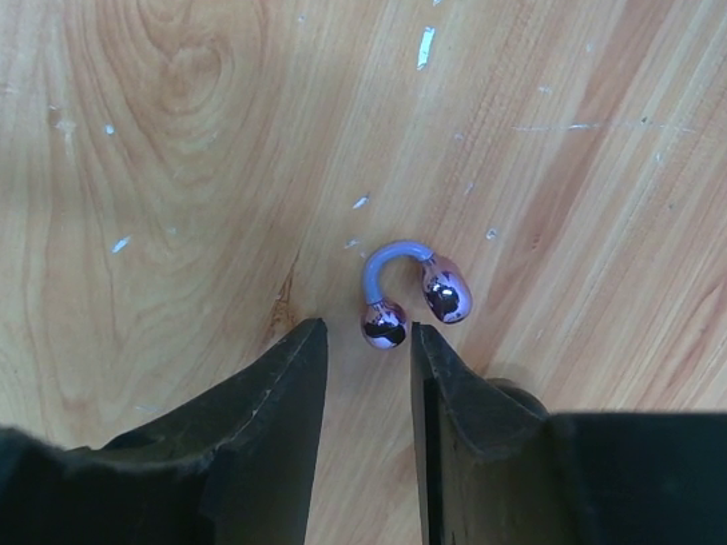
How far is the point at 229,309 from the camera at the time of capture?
14.1cm

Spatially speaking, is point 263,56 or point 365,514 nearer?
point 263,56

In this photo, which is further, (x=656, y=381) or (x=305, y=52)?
(x=656, y=381)

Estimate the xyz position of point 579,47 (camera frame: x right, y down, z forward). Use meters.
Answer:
(0.053, -0.056, 0.138)

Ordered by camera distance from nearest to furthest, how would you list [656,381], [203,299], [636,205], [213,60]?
[213,60] → [203,299] → [636,205] → [656,381]

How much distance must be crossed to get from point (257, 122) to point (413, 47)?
0.038 meters

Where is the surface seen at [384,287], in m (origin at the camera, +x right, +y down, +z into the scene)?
(0.006, 0.004, 0.153)

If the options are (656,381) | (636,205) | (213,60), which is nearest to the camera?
(213,60)

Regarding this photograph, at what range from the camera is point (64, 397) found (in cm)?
13.8

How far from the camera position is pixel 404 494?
0.197 meters

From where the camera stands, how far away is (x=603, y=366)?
0.660 ft

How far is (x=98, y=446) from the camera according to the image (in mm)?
147

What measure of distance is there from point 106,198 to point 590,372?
0.163m

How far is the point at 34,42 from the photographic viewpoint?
0.337ft

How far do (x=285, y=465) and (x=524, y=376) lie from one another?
0.109 meters

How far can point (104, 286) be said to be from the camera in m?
0.128

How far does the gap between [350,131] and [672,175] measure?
10.4 cm

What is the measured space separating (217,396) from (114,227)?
0.049 metres

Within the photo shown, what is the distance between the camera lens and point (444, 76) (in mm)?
130

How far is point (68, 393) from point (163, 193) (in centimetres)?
5.5

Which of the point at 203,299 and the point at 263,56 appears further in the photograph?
the point at 203,299

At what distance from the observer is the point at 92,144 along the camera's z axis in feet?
0.373

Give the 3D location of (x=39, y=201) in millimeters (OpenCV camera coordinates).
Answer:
(-64, -14, 115)
